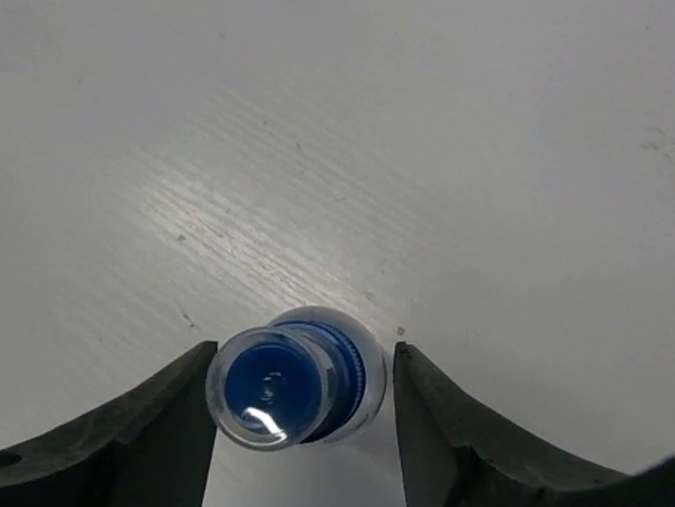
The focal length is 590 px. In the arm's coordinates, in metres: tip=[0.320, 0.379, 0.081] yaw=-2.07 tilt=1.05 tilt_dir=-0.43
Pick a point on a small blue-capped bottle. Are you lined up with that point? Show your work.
Small blue-capped bottle: pixel (285, 391)
Going straight down, the gripper lands at: (304, 358)
Offset right in the picture ≈ 0.009 m, after correcting for the viewing angle (in raw pixels, the point is left of the landing spot)
Offset up in the picture ≈ -0.009 m
Picture right, in the arm's axes = (cos(yaw), sin(yaw)) = (cos(-2.07), sin(-2.07)) = (-0.479, -0.878)
Picture up, in the arm's axes = (-sin(yaw), cos(yaw)) = (0.878, -0.479)
Move = offset right * picture right + offset up * picture up = 0.009 * (-0.479, -0.878) + (-0.009) * (0.878, -0.479) = (-0.012, -0.004) m
Target = tip + move = (0.320, 0.379) + (-0.012, -0.004) = (0.308, 0.375) m
Distance to move = sqrt((-0.012)^2 + (-0.004)^2) = 0.013 m
Lined up (within 0.02 m)? 0.013 < 0.02, so yes
